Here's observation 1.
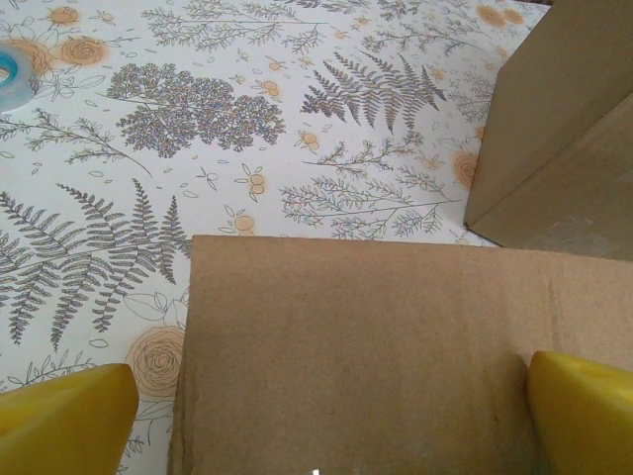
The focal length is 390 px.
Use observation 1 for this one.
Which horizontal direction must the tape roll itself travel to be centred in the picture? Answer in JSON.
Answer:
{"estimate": "right"}
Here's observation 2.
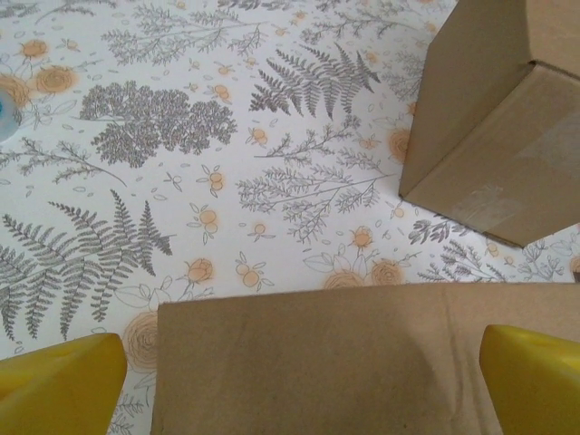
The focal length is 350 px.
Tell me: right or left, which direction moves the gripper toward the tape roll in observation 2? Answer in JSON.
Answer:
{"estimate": "left"}
